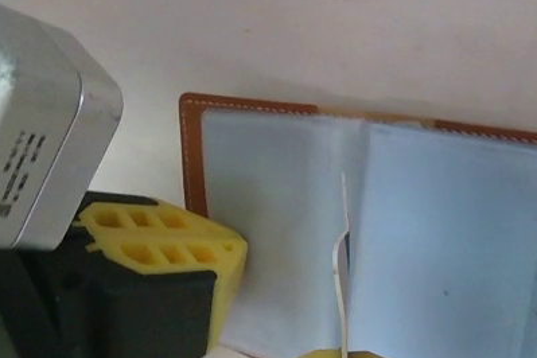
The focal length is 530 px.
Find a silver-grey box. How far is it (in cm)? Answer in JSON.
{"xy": [26, 121], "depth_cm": 9.8}
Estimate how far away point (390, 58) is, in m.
0.17
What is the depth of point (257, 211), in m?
0.20
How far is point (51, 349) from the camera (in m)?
0.12
